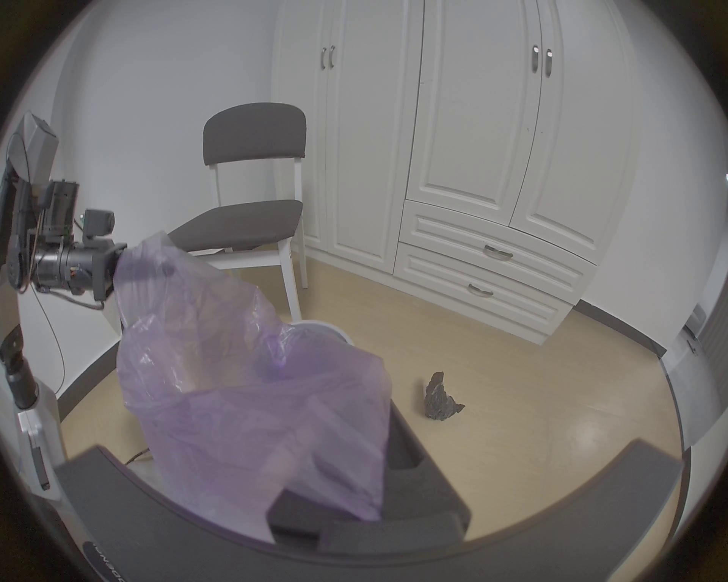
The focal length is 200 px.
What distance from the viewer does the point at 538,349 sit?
69.7 cm

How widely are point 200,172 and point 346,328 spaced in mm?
1125

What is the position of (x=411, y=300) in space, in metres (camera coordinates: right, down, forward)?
(0.232, 0.043, 0.934)

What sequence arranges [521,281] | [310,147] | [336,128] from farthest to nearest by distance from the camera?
[310,147] > [336,128] > [521,281]

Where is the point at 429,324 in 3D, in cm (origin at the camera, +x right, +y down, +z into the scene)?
(27.7, 14.1, 80.6)

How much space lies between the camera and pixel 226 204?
3.192 feet

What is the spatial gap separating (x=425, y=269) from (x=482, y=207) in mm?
349

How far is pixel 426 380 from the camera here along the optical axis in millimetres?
598

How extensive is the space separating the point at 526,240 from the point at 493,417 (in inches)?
23.74

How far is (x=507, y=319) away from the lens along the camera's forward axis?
0.74 metres

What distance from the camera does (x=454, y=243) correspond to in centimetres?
70.9

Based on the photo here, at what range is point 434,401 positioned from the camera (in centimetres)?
41.5

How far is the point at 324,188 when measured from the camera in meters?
0.88

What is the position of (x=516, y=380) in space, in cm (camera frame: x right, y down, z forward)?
(57.2, 33.4, 58.3)

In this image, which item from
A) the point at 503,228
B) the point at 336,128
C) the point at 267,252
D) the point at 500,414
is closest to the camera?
the point at 267,252

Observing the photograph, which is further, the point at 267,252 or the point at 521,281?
the point at 521,281

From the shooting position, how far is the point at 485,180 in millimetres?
540

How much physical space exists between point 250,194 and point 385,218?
36.73 inches

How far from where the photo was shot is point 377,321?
0.81 m

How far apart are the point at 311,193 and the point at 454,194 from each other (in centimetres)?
68.8

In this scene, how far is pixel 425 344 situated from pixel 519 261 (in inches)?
18.67

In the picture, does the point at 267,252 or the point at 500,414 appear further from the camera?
the point at 500,414

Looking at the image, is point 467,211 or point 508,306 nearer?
point 467,211
